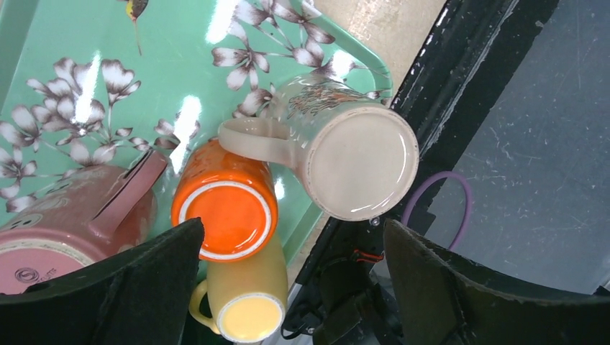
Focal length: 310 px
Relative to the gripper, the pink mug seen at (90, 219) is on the left.
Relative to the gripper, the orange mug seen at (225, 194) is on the left.
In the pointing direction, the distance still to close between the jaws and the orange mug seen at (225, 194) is 6.3 cm.
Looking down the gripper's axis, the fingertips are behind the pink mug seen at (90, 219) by 3.6 cm.
